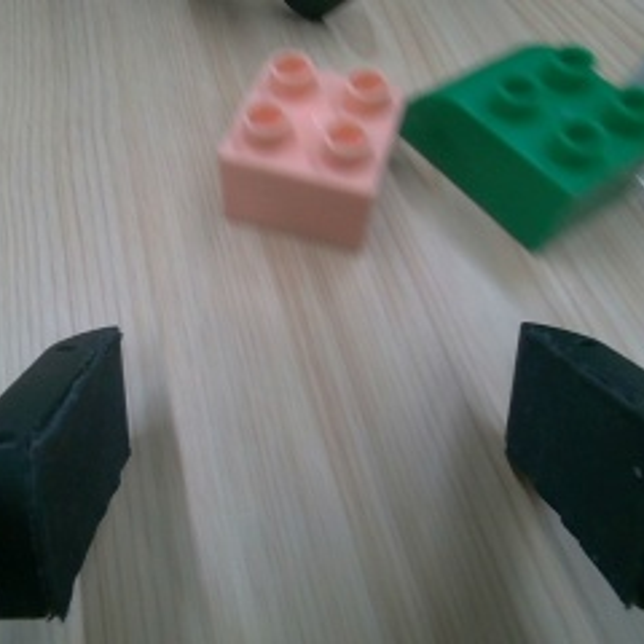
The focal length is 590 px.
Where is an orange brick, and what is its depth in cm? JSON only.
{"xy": [304, 148], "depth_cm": 11.3}
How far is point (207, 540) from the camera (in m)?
0.10
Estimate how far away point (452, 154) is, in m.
0.13
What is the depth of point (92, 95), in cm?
15.1
